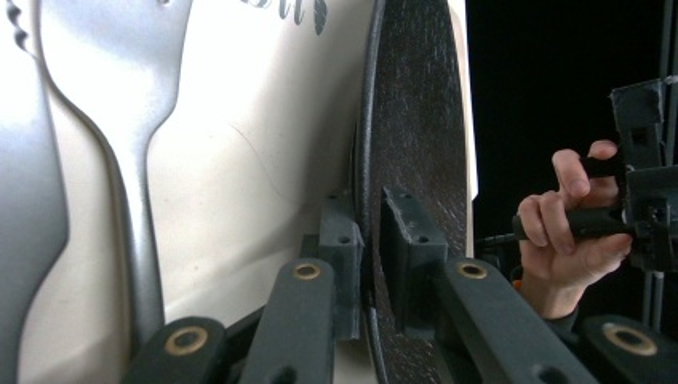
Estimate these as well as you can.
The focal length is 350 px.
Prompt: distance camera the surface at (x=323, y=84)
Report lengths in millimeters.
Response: 129 millimeters.

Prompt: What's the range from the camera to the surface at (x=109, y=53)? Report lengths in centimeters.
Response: 6.2 centimeters.

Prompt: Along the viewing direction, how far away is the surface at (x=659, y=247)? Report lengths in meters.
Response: 0.210 meters.

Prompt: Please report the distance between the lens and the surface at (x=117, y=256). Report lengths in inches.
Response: 2.5 inches.

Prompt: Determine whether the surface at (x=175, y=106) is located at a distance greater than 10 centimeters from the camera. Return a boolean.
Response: False

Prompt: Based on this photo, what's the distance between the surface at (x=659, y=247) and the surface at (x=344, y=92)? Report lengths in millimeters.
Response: 218 millimeters.

